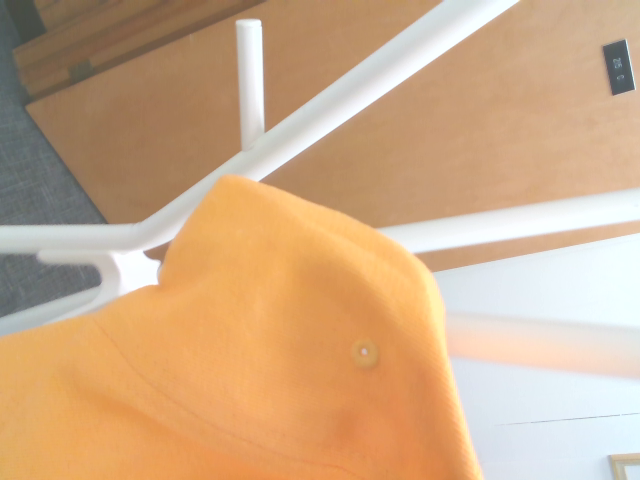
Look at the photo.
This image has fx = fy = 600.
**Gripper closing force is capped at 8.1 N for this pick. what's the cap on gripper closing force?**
8.1 N

**Depth of the stand @ (251,69) from the viewer?**
Along the camera's viewing axis, the stand @ (251,69) is 0.30 m out.

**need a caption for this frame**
A robot's-eye view of a piece of fabric headwear hanging on a rack, tilted in the frame.

**what depth is the point at (221,49) at**
From the viewpoint of this photo, the point at (221,49) is 1.57 m away.

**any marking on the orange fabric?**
Yes, there's a small round eyelet with a pale centre, plus a faint curved seam.

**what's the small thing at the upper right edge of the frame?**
small black sign or label plate

